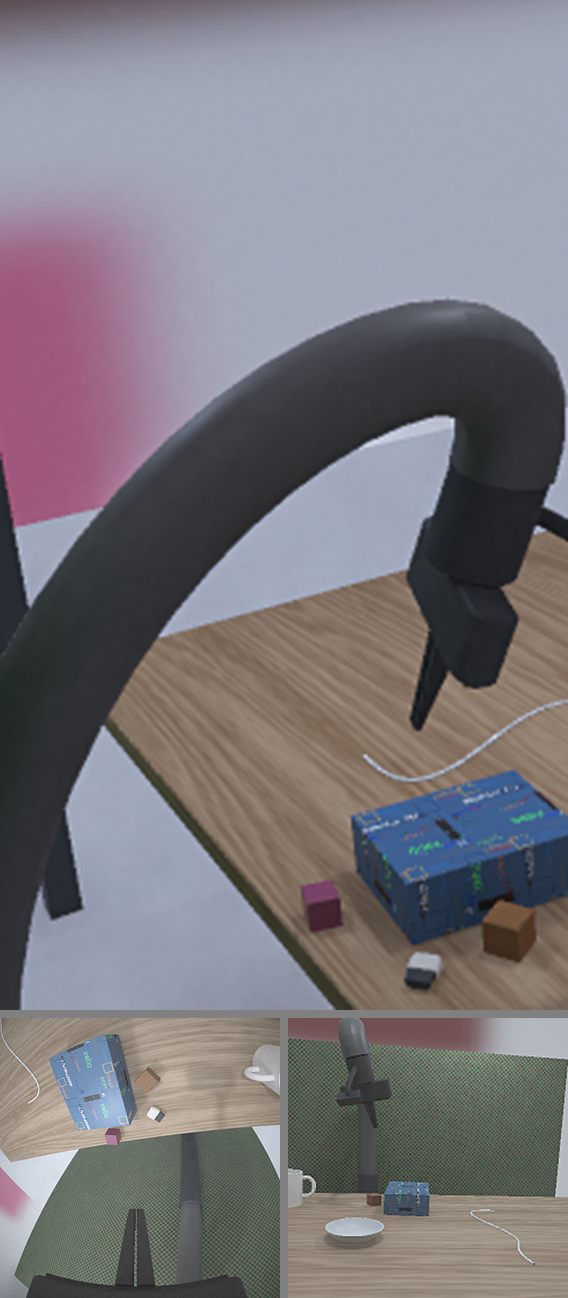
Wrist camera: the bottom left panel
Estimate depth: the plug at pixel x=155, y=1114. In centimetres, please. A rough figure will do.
Estimated at 30 centimetres.
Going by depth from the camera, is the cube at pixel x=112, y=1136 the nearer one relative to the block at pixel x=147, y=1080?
no
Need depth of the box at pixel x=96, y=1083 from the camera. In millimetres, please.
230 millimetres.
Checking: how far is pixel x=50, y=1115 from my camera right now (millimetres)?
Around 368 millimetres.
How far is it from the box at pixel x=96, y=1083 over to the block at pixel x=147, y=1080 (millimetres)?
I'd say 87 millimetres.
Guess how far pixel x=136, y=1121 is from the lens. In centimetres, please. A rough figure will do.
Roughly 34 centimetres.
